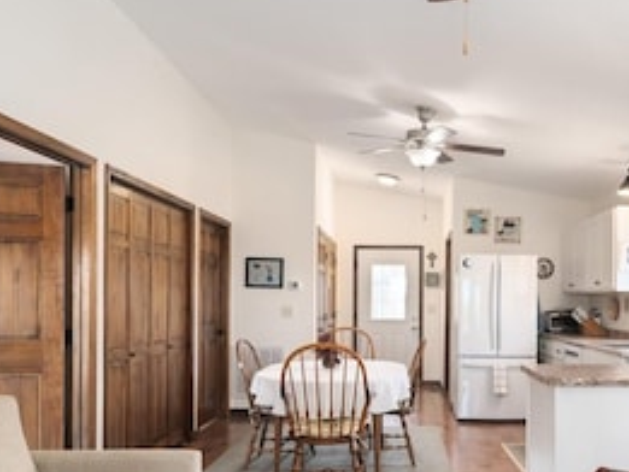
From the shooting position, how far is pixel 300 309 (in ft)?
20.4

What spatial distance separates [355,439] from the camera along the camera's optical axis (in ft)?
11.7

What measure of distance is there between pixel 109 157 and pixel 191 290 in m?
1.71

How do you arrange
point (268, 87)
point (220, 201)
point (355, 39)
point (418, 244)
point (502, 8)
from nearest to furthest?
point (502, 8) < point (355, 39) < point (268, 87) < point (220, 201) < point (418, 244)

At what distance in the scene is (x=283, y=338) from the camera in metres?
6.22

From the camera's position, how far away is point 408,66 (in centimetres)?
377

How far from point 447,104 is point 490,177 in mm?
2275

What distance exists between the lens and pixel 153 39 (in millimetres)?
4432

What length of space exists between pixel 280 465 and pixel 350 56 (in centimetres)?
275

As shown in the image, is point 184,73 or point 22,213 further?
point 184,73

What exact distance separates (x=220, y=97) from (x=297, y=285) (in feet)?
6.32

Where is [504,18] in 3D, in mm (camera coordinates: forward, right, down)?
(2887, 937, -1031)

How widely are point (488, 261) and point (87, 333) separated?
3.75m

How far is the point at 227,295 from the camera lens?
20.8 feet

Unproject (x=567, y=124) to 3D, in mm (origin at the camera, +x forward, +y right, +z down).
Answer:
(4159, 1838, -796)

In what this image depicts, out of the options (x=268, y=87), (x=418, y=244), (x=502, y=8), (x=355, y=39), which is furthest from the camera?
(x=418, y=244)

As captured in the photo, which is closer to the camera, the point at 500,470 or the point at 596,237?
the point at 500,470

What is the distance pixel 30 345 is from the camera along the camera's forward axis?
3.58 meters

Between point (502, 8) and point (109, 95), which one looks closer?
point (502, 8)

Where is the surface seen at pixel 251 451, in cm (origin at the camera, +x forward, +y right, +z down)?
(433, -41, 157)

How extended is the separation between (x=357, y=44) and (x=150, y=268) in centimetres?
219

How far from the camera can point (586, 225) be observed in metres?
5.69

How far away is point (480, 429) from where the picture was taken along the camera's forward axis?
17.6 feet
